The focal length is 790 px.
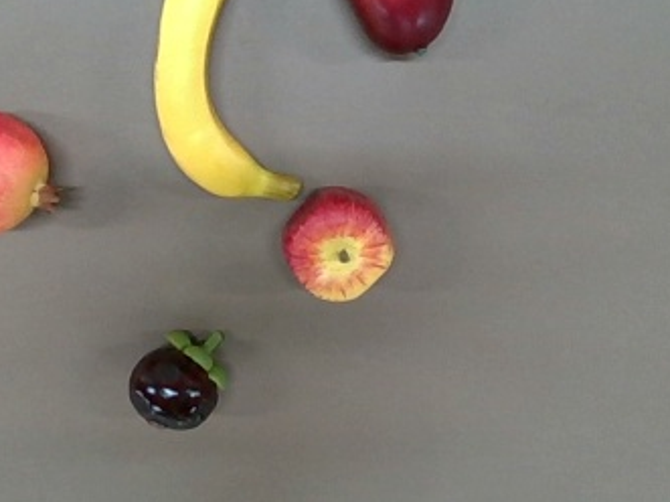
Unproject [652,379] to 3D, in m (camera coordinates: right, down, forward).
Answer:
(0.227, 0.093, 0.591)

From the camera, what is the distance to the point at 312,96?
20.10 inches

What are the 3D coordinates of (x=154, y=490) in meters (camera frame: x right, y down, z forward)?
(-0.141, 0.187, 0.597)

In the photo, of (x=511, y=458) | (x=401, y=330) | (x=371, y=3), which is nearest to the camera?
(x=371, y=3)

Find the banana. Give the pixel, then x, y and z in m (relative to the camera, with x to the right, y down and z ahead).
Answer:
(195, 51), at (-0.084, -0.119, 0.464)

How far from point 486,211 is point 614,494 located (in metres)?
0.253

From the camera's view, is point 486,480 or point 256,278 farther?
point 486,480

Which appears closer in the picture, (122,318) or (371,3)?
(371,3)

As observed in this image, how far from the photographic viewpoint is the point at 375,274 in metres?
0.489

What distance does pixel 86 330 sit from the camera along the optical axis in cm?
55.2

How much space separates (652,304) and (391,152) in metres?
0.215

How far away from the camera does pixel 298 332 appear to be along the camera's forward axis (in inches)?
22.15

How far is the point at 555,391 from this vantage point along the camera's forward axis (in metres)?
0.589

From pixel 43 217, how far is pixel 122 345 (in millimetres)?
108

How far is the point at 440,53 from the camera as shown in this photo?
508mm

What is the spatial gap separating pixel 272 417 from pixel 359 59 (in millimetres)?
265

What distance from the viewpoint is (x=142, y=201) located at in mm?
525

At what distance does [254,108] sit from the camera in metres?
0.510

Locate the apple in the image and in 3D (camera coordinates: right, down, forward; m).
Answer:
(339,243), at (0.001, -0.004, 0.480)
